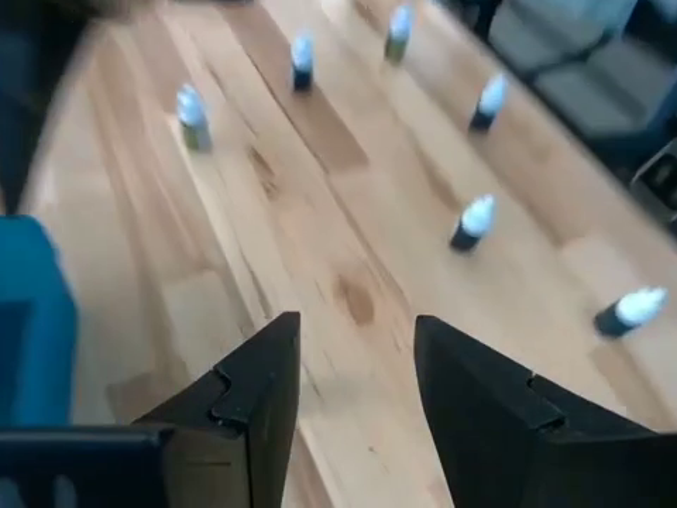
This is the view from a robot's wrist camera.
Operator: Left or right: which way must the jaws travel to line up with the white-capped bottle at column 636, row 308?
Robot: Right.
Operator: How much further along its pointing direction must the tool tip go to reach the level of the white-capped bottle at column 636, row 308?
Robot: 14.5 cm.
